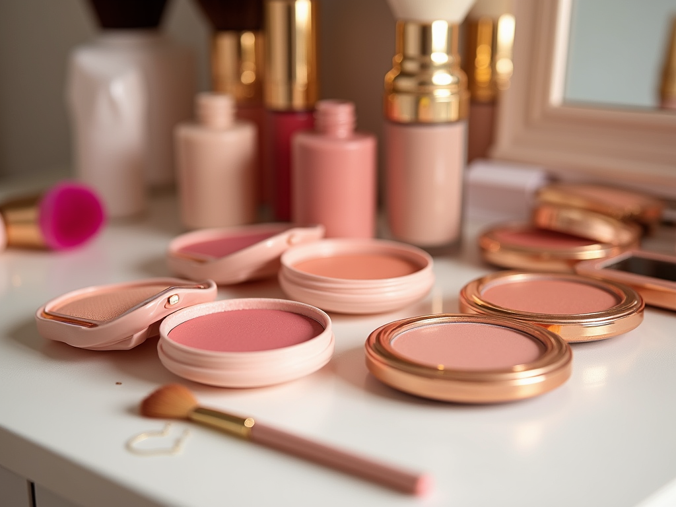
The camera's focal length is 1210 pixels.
Estimate the camera's range to the makeup brush at (x=278, y=439).
Answer: Its depth is about 37.9cm.
How far off is the soft pink product at (x=245, y=342) from whoever took this picture?
Answer: Roughly 42.8cm from the viewpoint.
Depth-wise, which is further back, the pink compact lid at (x=236, y=251) or the rose gold compact lid at (x=467, y=358)?
Answer: the pink compact lid
Give me the depth of the tall pink bottle at (x=426, y=136).
Answer: Estimated at 53.6cm.
Tell me how far into the scene the surface at (x=76, y=360) sits, measured from the camera.
Answer: 44.5cm, roughly.
The surface at (x=503, y=16) is how far from the camera?
Answer: 60.9cm from the camera.
How far back from the lens is the surface at (x=612, y=244)?
Answer: About 53.3cm.
the camera and the surface at (x=241, y=185) less than 100cm apart?
Answer: yep
